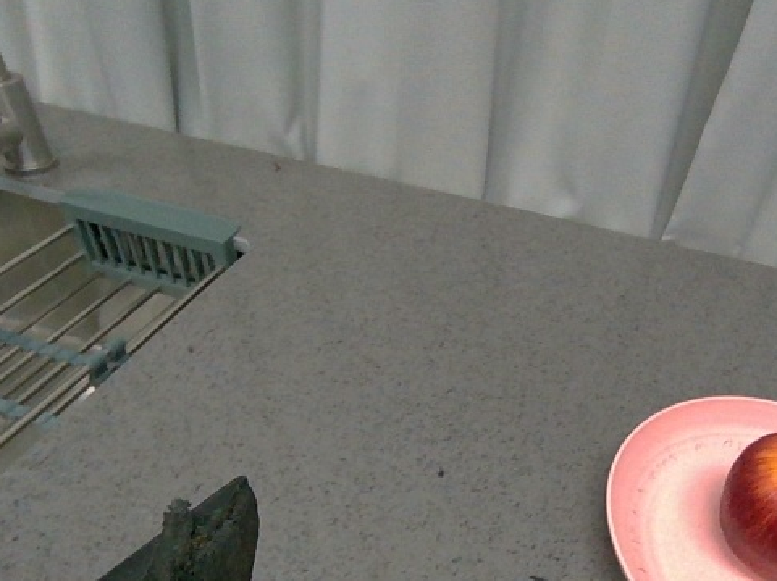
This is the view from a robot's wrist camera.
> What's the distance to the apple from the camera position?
34.6 centimetres
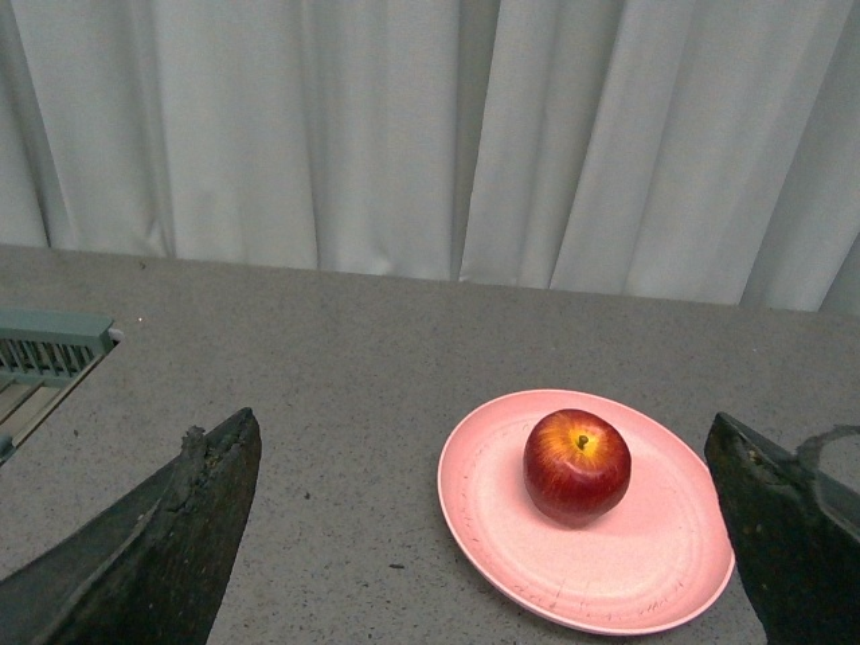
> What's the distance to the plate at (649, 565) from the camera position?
38.8 centimetres
